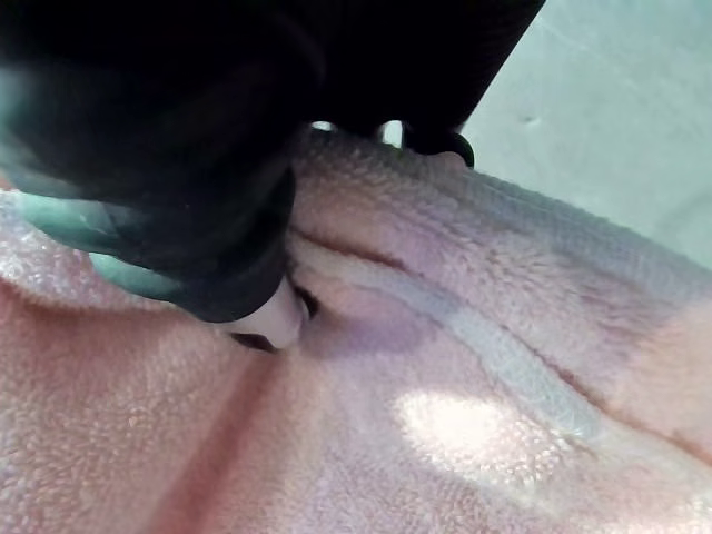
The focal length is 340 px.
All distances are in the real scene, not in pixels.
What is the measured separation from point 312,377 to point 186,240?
0.180 feet

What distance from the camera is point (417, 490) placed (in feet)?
0.295

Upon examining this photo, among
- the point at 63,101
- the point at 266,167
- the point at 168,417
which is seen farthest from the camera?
the point at 168,417

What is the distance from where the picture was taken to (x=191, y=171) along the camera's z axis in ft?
0.174

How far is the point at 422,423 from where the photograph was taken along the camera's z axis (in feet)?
0.296

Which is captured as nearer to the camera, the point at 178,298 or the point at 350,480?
the point at 178,298

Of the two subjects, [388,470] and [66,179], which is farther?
[388,470]

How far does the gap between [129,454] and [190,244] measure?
5.8cm

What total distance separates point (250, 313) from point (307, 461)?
5.2 centimetres

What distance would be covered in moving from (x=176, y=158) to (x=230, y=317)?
3.6cm

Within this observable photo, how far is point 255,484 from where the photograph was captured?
96mm

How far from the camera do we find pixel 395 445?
0.093 meters

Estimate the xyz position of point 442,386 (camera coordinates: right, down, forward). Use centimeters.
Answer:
(2.4, 2.8, 8.7)

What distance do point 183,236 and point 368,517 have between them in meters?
0.088

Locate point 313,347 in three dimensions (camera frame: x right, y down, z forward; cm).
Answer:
(-1.0, 2.0, 9.8)

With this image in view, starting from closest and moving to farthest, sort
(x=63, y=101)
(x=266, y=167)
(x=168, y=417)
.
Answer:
(x=63, y=101)
(x=266, y=167)
(x=168, y=417)

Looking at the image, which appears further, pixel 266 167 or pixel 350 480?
pixel 350 480

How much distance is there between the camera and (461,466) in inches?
3.39

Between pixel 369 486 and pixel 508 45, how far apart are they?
116 millimetres

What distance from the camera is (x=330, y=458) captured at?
0.316 feet

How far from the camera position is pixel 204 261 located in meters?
0.067

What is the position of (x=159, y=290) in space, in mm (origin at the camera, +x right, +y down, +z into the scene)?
(-38, 2, 67)

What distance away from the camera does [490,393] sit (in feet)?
0.270
